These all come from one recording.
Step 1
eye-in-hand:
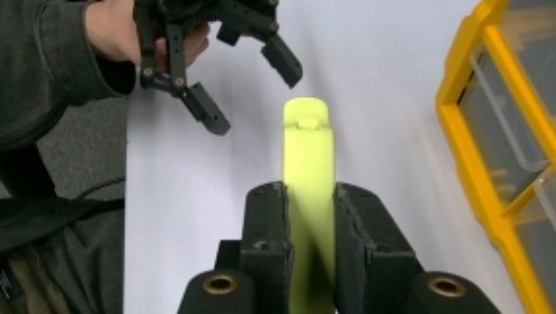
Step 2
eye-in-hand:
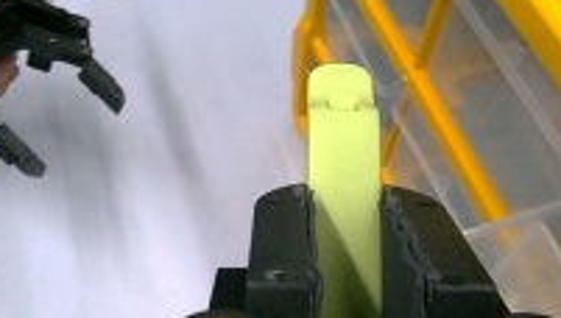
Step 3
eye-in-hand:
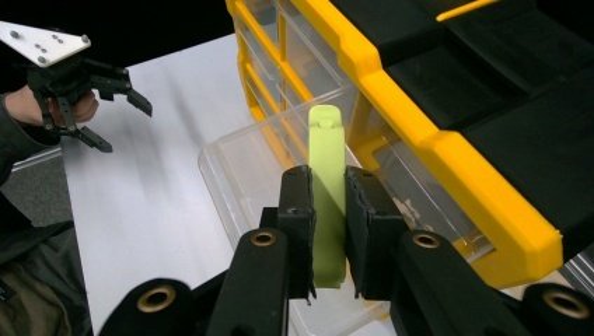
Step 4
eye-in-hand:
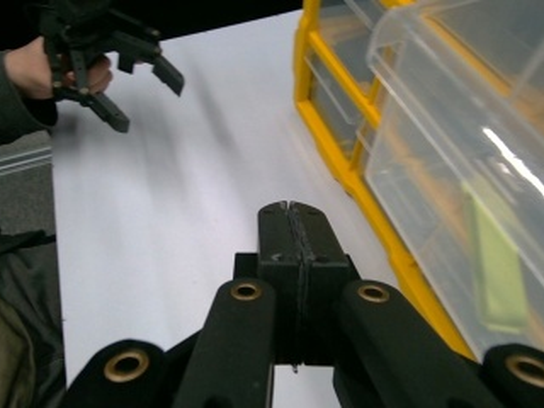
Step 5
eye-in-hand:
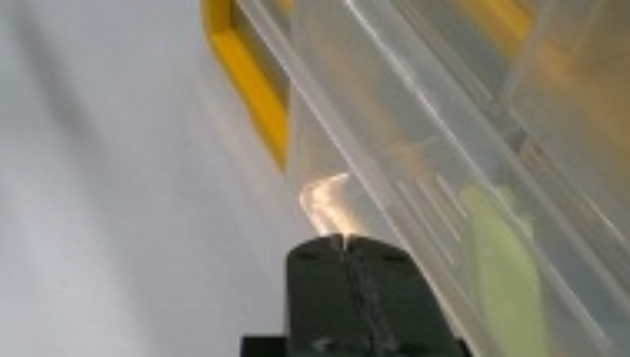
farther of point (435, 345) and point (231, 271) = point (231, 271)
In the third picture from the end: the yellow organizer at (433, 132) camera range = 15.8 centimetres
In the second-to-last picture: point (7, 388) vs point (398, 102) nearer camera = point (398, 102)
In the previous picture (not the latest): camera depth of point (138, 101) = 51.3 centimetres
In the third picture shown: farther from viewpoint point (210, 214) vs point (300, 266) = point (210, 214)
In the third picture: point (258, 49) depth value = 35.0 centimetres
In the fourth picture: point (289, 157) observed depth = 46.0 centimetres
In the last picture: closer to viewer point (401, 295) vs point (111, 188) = point (401, 295)
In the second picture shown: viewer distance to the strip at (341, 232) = 8.8 centimetres
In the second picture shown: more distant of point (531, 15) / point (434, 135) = point (434, 135)
